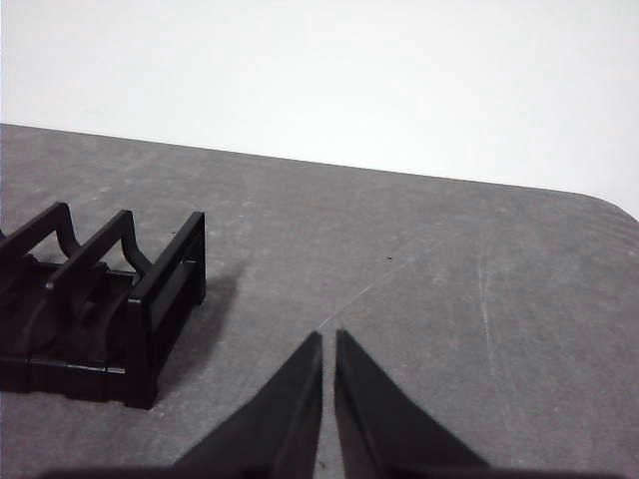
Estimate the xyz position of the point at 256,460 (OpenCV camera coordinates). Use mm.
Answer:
(-11, 33, 68)

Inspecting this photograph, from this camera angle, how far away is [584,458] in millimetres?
273

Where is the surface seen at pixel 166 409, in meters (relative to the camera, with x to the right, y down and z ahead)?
(-0.097, 0.104, 0.273)

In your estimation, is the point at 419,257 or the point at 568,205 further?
the point at 568,205

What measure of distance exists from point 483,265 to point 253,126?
0.416 meters

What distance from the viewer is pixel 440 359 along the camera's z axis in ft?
1.113

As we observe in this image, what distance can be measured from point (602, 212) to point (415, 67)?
0.352 metres

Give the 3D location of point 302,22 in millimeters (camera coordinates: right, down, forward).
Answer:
(-36, -306, 640)

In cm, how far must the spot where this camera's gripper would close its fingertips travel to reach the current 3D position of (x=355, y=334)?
23.6

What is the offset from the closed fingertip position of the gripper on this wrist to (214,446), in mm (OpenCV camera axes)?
(-19, 3, -52)

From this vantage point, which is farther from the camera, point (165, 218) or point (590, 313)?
point (165, 218)

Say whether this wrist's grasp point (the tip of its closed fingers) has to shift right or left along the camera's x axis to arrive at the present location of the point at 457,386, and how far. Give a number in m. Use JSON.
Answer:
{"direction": "right", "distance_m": 0.090}

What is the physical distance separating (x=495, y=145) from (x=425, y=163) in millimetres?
109

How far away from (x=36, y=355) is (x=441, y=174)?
607 mm

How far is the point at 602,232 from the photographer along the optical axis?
0.604 metres

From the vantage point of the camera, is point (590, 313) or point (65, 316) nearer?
point (65, 316)

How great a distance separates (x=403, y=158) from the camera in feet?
2.358

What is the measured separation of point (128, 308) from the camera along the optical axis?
238 millimetres

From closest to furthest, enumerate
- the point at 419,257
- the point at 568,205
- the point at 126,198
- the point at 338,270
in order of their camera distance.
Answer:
the point at 338,270
the point at 419,257
the point at 126,198
the point at 568,205

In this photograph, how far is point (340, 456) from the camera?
0.257 metres

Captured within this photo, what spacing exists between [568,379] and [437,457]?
0.321m

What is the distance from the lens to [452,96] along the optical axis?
67.4 centimetres

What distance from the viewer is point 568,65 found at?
648mm

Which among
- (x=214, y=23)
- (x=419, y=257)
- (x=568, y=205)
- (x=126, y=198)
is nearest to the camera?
(x=419, y=257)

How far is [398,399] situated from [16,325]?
28.4 cm

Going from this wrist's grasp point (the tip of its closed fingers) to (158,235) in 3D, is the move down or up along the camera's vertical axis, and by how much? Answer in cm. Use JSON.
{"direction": "up", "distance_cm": 3.3}

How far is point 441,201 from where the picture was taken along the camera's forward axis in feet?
2.094
